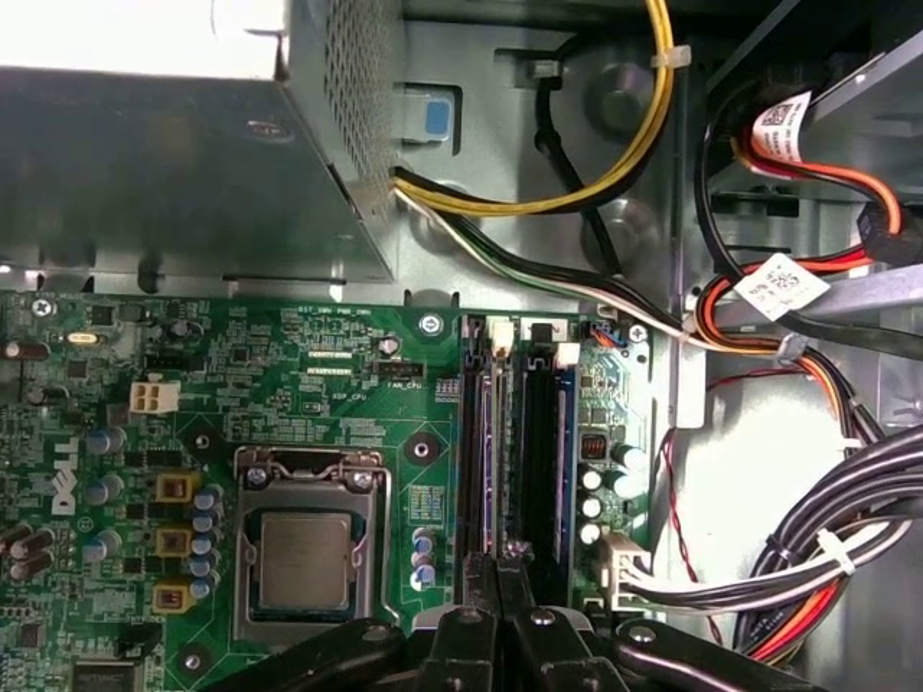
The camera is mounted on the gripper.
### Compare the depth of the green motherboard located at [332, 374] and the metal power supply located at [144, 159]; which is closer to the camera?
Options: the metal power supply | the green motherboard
the metal power supply

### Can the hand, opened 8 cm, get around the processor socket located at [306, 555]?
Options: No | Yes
Yes

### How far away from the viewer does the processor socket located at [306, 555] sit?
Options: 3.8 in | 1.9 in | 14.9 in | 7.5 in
7.5 in

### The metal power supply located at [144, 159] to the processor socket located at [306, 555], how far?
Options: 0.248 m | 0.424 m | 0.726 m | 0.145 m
0.145 m

